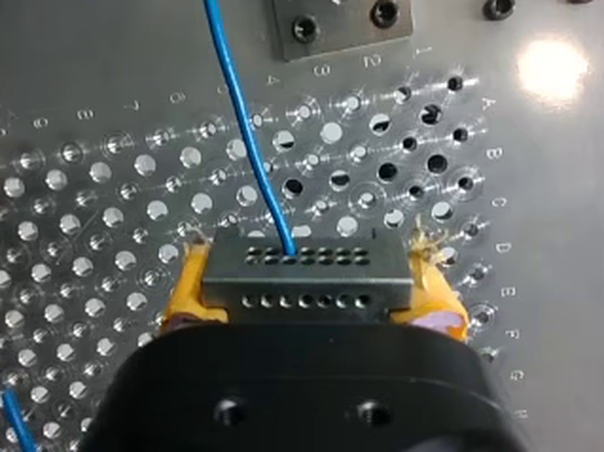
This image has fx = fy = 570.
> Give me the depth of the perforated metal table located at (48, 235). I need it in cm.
Its depth is about 25.5 centimetres.
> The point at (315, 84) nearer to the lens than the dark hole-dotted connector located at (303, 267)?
No.
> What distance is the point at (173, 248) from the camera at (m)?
It's roughly 0.251 metres from the lens.
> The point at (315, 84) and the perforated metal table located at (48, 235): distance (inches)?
5.4 inches
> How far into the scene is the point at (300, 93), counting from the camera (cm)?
Maybe 23.0 centimetres.
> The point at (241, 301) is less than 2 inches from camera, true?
No.
